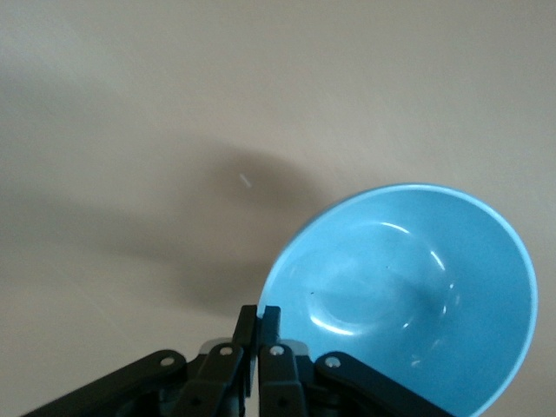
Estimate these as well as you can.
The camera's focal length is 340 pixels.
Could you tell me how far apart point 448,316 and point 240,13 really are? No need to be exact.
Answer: 23 centimeters
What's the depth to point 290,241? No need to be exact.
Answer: 15 centimeters
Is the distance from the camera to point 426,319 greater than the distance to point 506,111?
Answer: no
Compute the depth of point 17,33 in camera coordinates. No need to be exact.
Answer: 20 centimeters
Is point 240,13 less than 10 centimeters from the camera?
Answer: no
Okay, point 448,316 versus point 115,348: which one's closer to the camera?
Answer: point 448,316
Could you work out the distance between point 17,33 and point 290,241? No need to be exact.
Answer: 21 centimeters
